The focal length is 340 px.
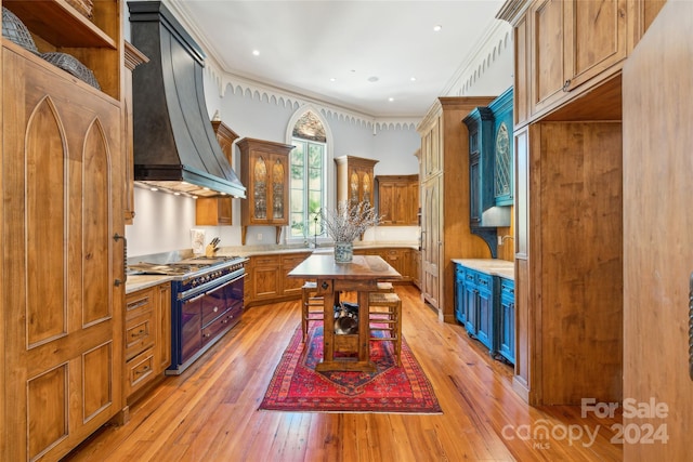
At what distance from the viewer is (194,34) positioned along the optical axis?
4.61m

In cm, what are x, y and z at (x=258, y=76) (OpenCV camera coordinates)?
(-155, -272, 602)

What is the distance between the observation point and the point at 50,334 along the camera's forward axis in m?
1.70

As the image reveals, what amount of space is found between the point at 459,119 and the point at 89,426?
4796 millimetres

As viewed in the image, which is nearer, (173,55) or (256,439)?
(256,439)

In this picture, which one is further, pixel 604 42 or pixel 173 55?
pixel 173 55

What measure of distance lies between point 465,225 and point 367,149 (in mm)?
3890

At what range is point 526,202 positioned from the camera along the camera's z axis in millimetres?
2518

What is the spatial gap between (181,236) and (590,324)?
4.25 meters

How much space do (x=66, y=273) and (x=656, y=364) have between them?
8.81 feet

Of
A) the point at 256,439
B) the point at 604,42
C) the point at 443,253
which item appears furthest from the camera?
the point at 443,253

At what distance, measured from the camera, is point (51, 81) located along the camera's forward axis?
169cm

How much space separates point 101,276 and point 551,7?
3.28 meters

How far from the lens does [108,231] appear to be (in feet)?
6.96

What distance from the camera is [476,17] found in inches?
171

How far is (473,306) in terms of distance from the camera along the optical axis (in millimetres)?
3883

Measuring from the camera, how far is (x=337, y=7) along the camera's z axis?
416 cm

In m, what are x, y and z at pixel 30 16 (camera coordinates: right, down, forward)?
(-1.77, -1.20, 1.92)

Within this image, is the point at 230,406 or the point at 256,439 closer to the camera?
the point at 256,439

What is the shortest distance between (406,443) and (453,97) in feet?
13.4

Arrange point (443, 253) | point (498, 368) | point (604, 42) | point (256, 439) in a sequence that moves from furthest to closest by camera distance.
1. point (443, 253)
2. point (498, 368)
3. point (256, 439)
4. point (604, 42)

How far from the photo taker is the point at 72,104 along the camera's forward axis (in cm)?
182

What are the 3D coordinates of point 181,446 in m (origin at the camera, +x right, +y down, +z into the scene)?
(-0.98, 1.27, 2.02)
